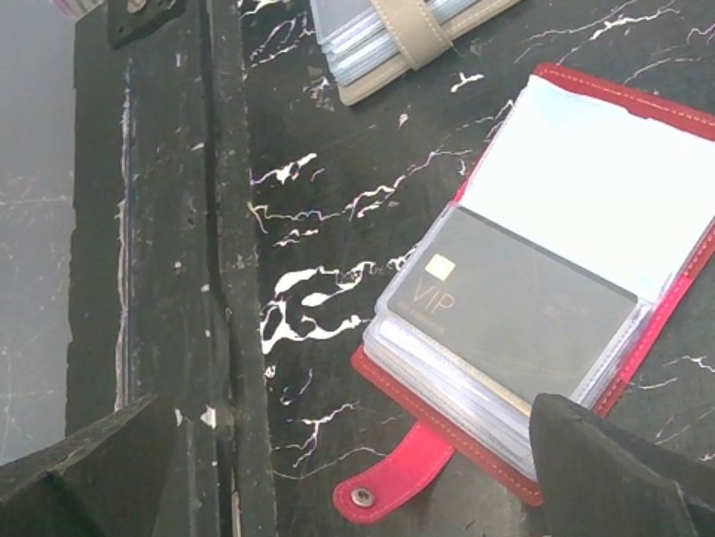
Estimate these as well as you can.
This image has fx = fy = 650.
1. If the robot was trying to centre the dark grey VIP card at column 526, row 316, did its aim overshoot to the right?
No
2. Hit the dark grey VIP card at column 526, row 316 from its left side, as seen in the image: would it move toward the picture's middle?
No
